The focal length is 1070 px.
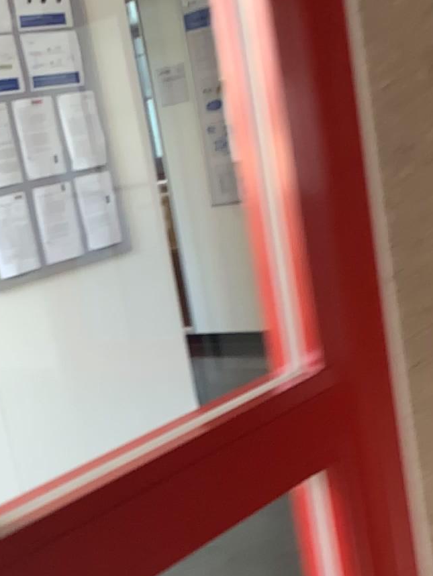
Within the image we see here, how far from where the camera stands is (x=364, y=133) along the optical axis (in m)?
1.07

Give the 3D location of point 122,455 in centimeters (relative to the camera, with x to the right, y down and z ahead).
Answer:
(-7, 13, 80)

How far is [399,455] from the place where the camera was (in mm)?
1099

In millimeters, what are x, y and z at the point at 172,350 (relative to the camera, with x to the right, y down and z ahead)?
(-204, 290, 4987)

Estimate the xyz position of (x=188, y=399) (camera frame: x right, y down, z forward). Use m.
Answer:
(-0.13, 0.52, 4.97)

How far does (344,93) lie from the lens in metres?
1.03

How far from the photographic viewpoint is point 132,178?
4768mm

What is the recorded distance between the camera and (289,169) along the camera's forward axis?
3.19ft

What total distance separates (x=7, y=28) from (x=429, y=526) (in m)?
3.45

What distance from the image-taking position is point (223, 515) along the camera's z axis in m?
0.85

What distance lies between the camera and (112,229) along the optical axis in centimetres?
464

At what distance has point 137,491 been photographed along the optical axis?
0.79 m

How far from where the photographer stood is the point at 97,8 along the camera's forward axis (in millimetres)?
4603
